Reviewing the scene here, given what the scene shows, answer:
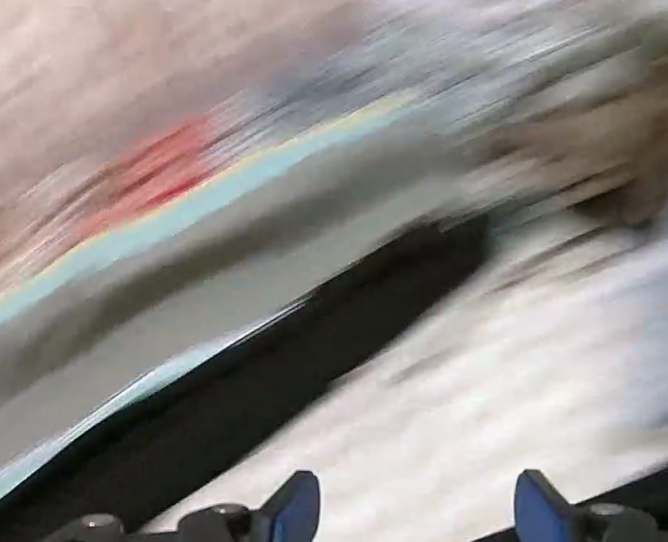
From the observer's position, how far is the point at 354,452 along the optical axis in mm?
331

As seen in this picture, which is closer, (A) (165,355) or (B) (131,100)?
(A) (165,355)

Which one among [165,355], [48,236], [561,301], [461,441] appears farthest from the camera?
[48,236]

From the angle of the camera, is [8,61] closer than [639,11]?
No

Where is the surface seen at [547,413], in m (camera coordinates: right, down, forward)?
(0.111, 0.074, 0.290)

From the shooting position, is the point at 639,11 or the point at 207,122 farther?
the point at 207,122

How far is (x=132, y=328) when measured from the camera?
2.084 ft

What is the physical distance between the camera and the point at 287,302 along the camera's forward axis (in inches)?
22.07

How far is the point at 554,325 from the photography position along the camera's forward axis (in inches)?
14.13

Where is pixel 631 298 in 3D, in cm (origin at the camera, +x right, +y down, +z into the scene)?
(18.8, 1.4, 34.5)

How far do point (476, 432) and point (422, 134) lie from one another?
44.4 centimetres

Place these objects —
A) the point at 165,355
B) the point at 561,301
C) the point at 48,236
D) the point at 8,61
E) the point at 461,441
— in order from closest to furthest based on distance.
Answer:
the point at 461,441 → the point at 561,301 → the point at 165,355 → the point at 48,236 → the point at 8,61

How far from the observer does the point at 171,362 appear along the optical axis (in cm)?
53.4

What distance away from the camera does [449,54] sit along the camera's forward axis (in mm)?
938

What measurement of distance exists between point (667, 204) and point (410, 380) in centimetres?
22.6

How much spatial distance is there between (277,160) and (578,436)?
1.757ft

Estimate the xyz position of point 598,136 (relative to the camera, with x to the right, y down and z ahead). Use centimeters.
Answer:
(19.9, -10.9, 41.8)

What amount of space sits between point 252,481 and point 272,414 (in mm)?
54

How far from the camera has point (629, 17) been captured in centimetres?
39.5

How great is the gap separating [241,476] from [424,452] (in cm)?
11.9

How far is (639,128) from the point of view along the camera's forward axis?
0.385 metres

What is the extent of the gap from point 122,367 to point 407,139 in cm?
39.8

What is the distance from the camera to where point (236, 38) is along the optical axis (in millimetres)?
1293
